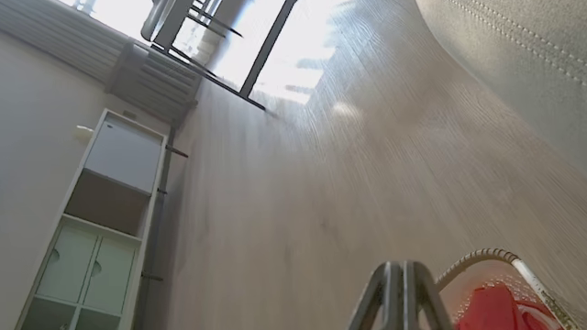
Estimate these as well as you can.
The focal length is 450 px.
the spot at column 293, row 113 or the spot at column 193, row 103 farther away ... spot at column 193, row 103
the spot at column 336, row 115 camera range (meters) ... 1.29
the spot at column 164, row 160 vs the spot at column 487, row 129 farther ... spot at column 164, row 160
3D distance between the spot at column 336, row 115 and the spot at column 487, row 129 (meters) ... 0.62
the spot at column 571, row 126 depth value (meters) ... 0.22
